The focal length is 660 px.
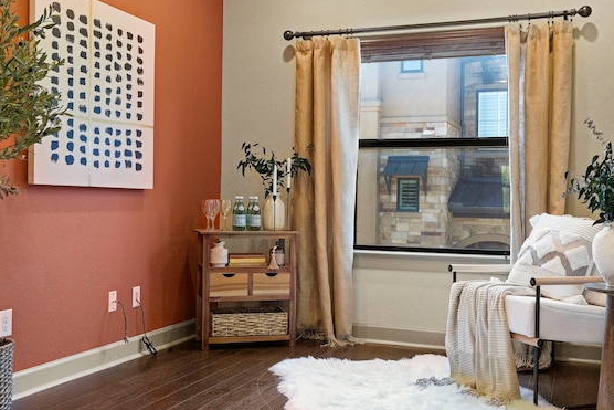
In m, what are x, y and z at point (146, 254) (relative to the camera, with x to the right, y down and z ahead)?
(-0.99, 0.30, 4.06)

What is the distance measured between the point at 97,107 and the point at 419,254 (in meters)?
2.22

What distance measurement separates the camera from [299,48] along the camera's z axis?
4.59m

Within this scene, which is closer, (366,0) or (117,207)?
(117,207)

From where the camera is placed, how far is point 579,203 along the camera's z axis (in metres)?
3.98

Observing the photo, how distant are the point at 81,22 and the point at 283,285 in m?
2.00

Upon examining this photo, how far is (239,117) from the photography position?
15.9 ft

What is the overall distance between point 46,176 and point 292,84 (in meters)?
2.00

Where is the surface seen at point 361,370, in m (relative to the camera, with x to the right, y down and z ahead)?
(0.30, 0.92, 3.66)

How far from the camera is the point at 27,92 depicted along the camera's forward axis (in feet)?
8.34

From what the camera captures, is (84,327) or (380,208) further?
(380,208)

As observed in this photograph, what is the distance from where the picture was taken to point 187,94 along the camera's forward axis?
4440mm

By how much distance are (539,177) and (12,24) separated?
2.96m

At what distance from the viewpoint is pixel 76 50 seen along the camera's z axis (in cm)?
342

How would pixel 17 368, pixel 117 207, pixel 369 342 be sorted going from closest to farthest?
pixel 17 368 < pixel 117 207 < pixel 369 342

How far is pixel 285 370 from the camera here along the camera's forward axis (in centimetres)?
366

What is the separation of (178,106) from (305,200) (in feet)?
3.49

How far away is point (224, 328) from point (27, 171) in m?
1.63

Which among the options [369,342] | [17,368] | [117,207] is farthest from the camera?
[369,342]

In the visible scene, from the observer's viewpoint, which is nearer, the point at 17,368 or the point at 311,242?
the point at 17,368

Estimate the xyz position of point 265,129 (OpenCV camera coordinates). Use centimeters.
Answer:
(-30, -54, 478)

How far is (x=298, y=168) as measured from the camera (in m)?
4.55

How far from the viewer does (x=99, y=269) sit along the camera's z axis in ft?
12.0
